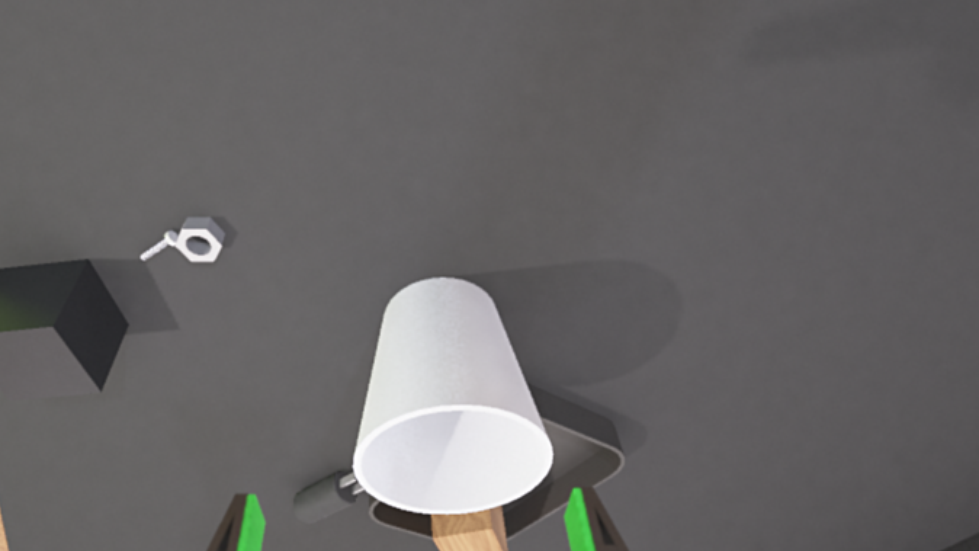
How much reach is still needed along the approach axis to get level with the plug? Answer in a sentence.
For the fingertips to be even with the plug, the arm must advance 16.6 cm.

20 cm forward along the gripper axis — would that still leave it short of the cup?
no

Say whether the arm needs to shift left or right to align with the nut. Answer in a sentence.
In the photo, the nut is found to the left of the gripper.

